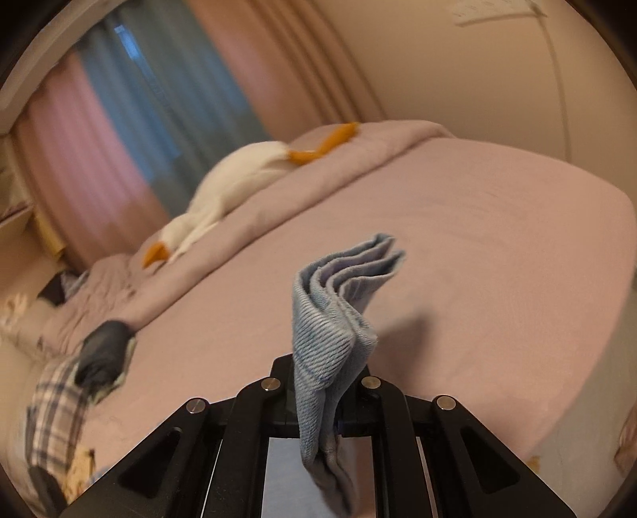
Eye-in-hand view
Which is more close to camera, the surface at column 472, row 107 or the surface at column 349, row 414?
The surface at column 349, row 414.
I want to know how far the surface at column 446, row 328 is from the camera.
Around 21.8 centimeters.
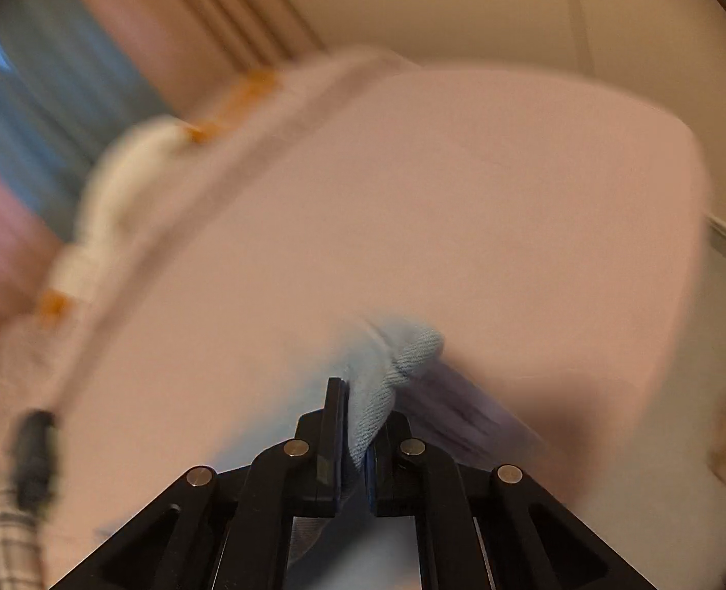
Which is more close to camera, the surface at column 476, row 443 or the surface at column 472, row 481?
The surface at column 472, row 481.
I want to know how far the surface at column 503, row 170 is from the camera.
Around 22.9 centimeters.
